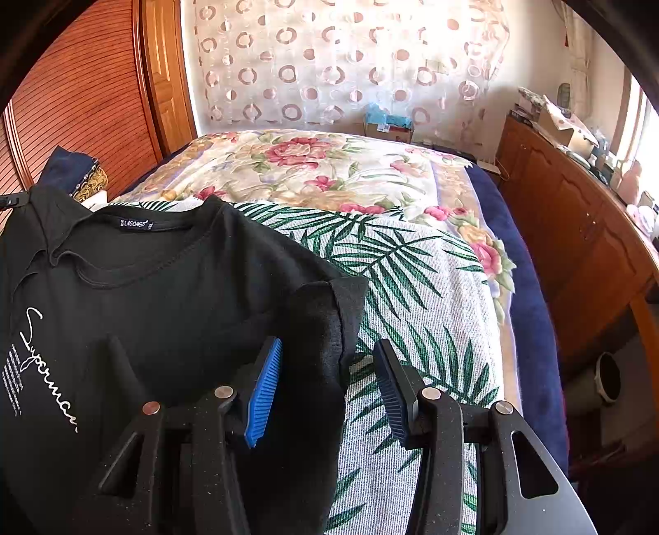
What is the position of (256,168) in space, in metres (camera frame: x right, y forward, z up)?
(-0.233, 0.788, 0.378)

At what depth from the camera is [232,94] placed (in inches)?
58.55

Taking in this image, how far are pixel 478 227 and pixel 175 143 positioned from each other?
2.102m

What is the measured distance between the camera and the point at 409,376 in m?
0.085

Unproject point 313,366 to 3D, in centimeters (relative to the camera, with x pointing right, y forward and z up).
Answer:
(-0.6, 10.7, -3.6)

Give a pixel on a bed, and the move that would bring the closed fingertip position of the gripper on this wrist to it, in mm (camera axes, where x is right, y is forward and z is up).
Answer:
(531, 329), offset (408, 265, -59)

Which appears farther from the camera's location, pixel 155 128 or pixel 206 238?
pixel 155 128

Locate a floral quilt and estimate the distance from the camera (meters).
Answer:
[313, 169], 0.784 meters

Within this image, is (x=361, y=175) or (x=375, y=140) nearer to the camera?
(x=361, y=175)

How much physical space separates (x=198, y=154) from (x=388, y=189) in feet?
2.545

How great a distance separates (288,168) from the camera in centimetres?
78.7

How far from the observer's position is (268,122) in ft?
5.377

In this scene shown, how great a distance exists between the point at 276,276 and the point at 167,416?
102mm

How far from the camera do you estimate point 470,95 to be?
3.762ft

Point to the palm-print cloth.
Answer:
(412, 288)

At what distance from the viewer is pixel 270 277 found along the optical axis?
0.152 m

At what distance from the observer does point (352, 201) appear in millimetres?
658

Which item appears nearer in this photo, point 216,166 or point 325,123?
point 216,166

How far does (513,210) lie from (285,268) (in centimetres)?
162.2

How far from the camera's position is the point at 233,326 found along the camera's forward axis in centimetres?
13.6

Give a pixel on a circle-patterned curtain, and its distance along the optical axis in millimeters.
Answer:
(350, 62), 1215 millimeters
